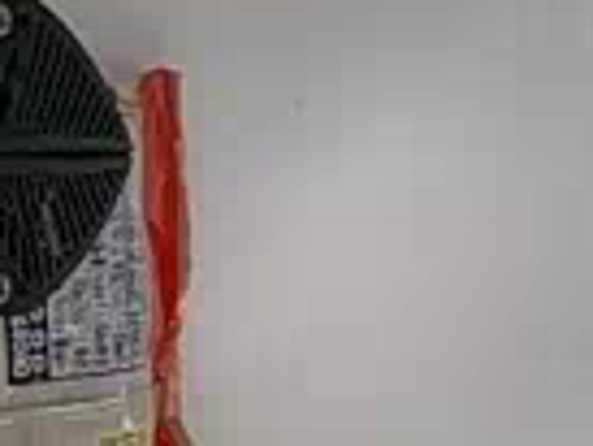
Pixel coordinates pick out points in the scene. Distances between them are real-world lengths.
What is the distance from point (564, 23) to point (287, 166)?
0.156 m

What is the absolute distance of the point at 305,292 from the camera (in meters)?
0.315

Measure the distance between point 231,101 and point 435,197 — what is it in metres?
0.098

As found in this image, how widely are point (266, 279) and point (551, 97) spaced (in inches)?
6.23

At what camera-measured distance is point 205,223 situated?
0.937 ft

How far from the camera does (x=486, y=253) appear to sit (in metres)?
0.372

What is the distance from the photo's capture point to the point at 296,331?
315mm

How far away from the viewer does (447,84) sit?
34.3cm

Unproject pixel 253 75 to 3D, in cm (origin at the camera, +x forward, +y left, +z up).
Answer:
(28.8, 1.3, 4.5)

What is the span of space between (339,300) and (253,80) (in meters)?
0.084

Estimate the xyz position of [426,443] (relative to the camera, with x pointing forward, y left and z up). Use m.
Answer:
(0.366, -0.051, -0.084)

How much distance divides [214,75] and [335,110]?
4.9cm

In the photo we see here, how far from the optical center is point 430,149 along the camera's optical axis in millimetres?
342

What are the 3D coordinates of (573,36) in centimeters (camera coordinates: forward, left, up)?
(38.9, -11.9, 8.0)

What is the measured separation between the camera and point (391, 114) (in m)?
0.327

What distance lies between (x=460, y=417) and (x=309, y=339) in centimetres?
9.2

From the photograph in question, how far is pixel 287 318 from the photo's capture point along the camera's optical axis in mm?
311

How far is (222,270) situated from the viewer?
0.292 metres
